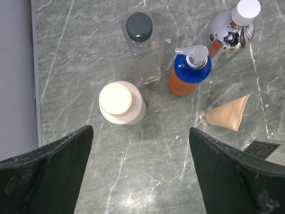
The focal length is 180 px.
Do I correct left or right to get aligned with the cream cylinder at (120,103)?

left

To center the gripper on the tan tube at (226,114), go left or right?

right

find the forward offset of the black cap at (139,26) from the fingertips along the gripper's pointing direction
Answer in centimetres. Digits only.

14.3

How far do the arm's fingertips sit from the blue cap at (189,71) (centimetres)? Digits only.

14.3

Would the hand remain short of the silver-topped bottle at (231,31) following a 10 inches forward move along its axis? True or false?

False.

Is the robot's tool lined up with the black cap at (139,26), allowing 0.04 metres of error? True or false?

True.

